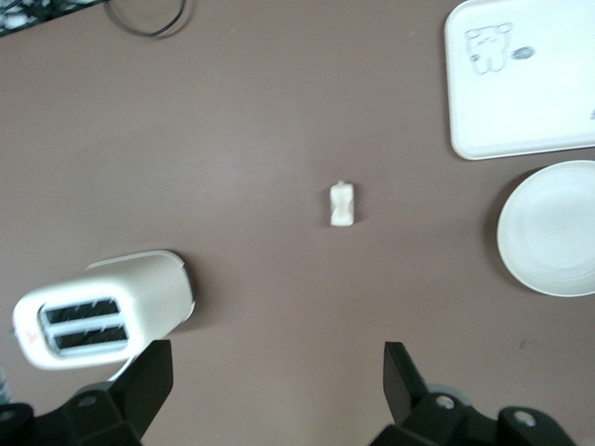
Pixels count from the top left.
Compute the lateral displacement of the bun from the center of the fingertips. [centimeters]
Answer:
Right by 7.2 cm.
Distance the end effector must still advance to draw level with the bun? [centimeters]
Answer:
39.0 cm.
